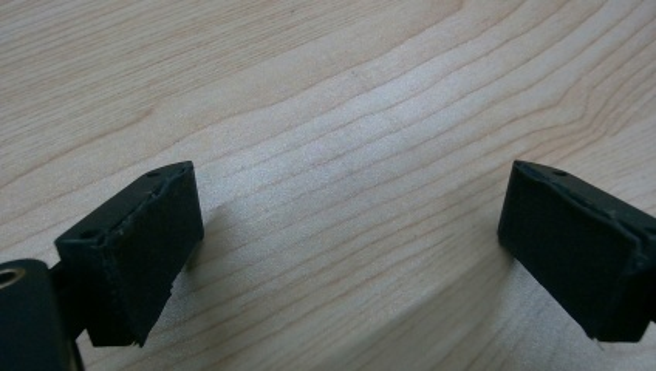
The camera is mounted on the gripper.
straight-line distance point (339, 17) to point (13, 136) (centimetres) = 12.3
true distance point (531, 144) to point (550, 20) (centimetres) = 6.2
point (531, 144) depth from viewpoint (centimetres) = 11.2
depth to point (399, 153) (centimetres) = 11.0
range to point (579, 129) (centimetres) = 11.5
